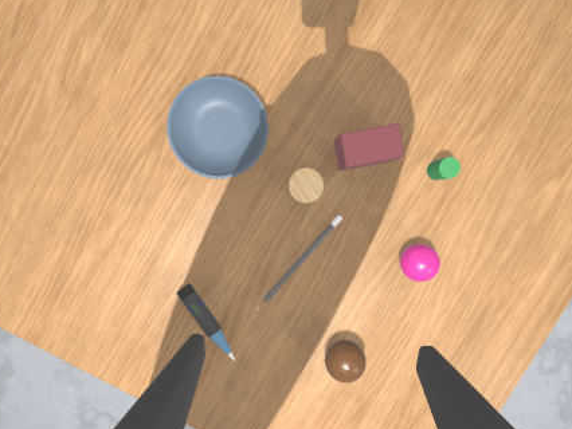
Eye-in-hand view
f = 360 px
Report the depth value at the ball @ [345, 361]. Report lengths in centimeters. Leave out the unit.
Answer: 37.8
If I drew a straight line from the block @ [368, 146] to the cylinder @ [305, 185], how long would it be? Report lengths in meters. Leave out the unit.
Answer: 0.078
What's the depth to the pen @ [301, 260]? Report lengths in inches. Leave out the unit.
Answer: 16.2
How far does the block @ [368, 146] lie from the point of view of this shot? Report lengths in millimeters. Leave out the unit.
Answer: 367
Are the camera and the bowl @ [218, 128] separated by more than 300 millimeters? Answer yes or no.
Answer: Yes
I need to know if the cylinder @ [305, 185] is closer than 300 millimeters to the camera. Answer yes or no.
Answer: No
